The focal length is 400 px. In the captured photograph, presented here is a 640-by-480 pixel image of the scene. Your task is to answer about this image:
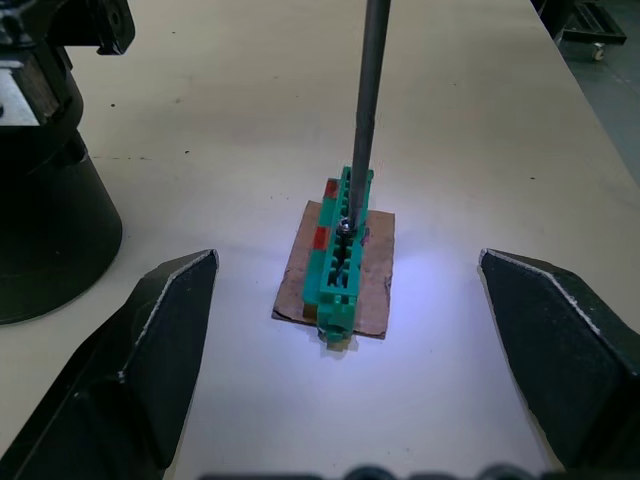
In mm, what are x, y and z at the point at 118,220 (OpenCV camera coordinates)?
(-59, -6, 114)

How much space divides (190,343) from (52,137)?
0.166 feet

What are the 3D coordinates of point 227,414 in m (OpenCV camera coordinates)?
(-0.020, 0.038, 0.085)

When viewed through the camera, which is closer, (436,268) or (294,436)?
(294,436)

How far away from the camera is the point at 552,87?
0.180 metres

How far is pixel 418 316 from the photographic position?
10.2 cm

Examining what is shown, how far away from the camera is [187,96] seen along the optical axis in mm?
167

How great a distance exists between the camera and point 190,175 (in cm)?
13.4

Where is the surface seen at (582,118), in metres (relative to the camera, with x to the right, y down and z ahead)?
(0.109, -0.050, 0.162)

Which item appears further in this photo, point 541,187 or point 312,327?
point 541,187

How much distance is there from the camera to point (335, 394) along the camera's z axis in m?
0.090

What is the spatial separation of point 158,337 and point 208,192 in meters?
0.072

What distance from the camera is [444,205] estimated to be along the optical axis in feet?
0.416

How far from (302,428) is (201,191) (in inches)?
3.17

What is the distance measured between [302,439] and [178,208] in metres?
0.079

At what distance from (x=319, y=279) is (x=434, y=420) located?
1.62 inches

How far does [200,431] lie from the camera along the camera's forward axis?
8.3cm

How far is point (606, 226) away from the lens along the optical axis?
121 millimetres

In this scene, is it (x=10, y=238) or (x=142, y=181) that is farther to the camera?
(x=142, y=181)

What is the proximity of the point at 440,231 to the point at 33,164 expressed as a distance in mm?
104

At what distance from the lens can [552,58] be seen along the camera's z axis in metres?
0.199
